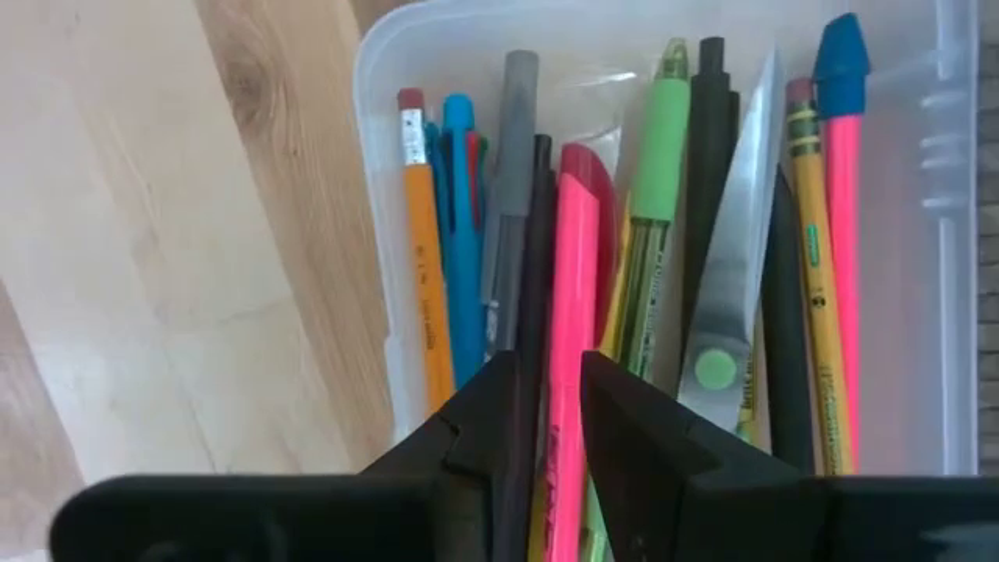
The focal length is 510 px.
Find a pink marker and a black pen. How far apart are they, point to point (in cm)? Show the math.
Pink marker: pixel (578, 227), depth ≈ 13.0 cm
Black pen: pixel (785, 334), depth ≈ 13.2 cm
Gap in the image plane ≈ 6.2 cm
Depth gap = 13.2 − 13.0 = 0.2 cm
Straight-line distance = √(gap in the image plane² + depth gap²) = √(6.2² + 0.2²) = 6.2 cm
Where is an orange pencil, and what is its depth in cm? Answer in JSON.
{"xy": [417, 174], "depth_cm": 13.0}
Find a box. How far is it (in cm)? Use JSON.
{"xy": [434, 47], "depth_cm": 14.4}
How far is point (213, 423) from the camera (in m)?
0.161
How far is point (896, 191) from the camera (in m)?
0.144
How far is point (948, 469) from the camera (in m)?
0.154
